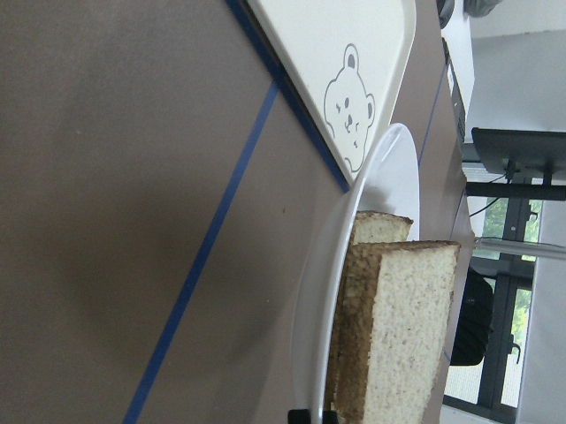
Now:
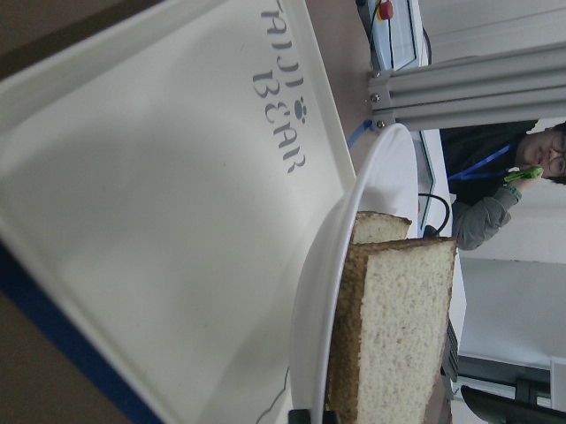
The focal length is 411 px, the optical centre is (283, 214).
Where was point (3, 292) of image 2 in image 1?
out of view
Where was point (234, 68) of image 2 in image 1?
out of view
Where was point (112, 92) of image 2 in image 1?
out of view
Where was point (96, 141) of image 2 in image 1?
out of view
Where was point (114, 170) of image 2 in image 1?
out of view
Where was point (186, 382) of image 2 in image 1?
[279, 31]
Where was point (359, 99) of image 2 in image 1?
out of view
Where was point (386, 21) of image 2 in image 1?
out of view
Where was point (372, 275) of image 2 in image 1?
moved
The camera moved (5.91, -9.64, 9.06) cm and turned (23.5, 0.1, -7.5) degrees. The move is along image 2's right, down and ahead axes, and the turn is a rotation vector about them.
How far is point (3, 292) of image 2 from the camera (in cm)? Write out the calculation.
Match in image 1: out of view, so can't triangulate
Estimated depth: about 15.4 cm
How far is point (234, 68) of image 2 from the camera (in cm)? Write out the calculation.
Match in image 1: out of view, so can't triangulate
Estimated depth: about 26.5 cm
